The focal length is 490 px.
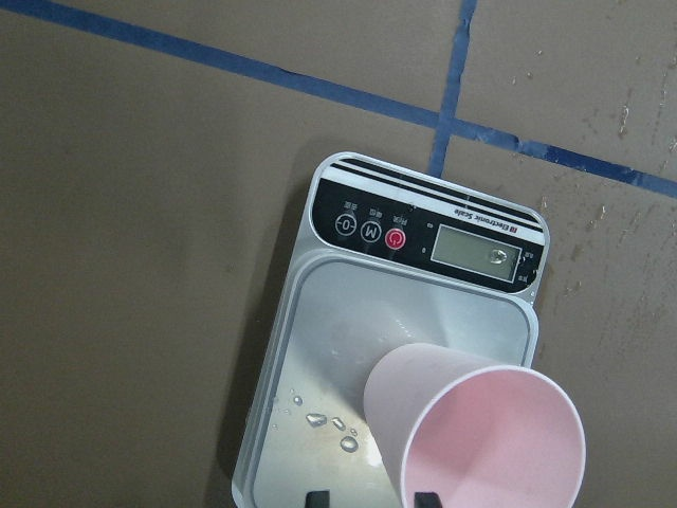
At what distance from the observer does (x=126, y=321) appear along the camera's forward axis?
26.4 cm

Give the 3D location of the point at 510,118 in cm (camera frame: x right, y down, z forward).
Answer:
(10.6, -8.6, 30.5)

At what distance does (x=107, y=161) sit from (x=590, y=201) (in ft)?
0.964

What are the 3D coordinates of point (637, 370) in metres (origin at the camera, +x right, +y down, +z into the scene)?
(0.207, 0.079, 0.340)

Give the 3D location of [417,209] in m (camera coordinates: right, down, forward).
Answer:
(0.044, -0.027, 0.277)

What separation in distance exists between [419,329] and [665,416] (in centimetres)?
21.9

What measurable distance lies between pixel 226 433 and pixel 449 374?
150 mm

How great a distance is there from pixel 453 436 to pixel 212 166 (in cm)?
19.1

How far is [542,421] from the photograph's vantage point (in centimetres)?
20.9

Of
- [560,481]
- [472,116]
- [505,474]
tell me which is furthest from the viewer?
[472,116]

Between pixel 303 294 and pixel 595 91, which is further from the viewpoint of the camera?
pixel 595 91

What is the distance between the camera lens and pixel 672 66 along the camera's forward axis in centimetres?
32.9

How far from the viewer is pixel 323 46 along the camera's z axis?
0.277m

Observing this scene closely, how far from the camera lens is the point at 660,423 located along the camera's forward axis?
0.347 meters

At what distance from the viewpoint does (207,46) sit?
0.864ft

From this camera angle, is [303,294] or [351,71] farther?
[351,71]

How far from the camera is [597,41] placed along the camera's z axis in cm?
31.5

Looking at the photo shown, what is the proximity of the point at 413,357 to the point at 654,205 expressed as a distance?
22.3 cm

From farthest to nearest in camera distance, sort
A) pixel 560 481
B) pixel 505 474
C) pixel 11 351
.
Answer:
pixel 11 351, pixel 505 474, pixel 560 481

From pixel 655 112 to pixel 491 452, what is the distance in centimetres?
25.3

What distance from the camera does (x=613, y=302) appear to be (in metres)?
0.331

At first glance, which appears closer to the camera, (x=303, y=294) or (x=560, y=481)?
(x=560, y=481)

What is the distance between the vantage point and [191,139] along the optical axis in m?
0.265
